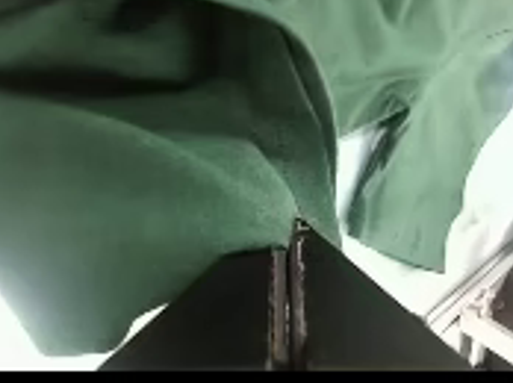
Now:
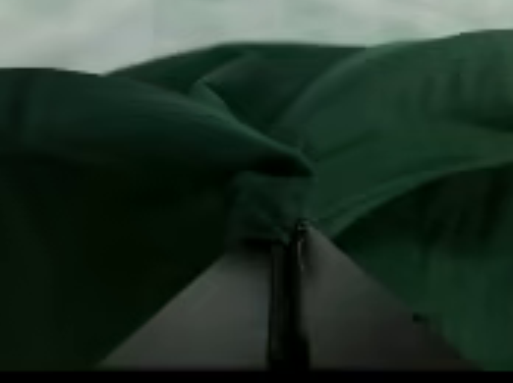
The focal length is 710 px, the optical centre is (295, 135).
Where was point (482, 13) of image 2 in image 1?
out of view
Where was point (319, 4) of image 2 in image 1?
out of view
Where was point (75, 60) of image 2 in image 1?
out of view
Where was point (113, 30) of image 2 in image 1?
out of view
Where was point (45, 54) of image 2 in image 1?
out of view
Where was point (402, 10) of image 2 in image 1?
out of view
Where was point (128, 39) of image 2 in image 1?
out of view
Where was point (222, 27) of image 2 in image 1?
out of view
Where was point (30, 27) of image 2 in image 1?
out of view
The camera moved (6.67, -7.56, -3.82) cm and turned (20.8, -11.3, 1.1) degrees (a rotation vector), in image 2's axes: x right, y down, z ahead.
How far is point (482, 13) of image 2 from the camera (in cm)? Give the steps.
Same point in image 1: out of view, so can't triangulate
Depth: about 48.8 cm
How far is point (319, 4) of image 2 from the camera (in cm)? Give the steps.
Same point in image 1: out of view, so can't triangulate
Depth: about 38.2 cm
